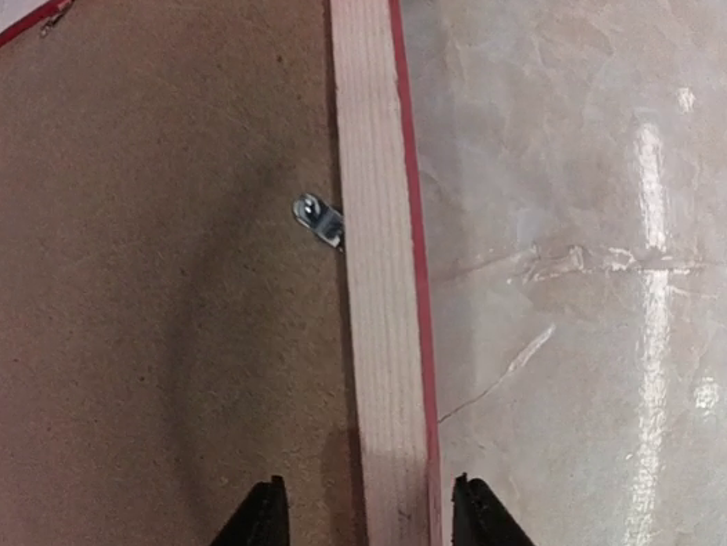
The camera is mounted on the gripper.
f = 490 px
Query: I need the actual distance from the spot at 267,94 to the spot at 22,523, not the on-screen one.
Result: 0.243 metres
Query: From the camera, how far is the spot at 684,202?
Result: 0.146 metres
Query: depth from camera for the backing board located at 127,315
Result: 0.181 metres
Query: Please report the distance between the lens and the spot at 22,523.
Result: 0.187 metres
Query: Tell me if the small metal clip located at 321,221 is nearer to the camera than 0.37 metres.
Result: yes
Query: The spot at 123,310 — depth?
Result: 0.182 metres
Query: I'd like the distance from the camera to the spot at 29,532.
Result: 0.185 metres
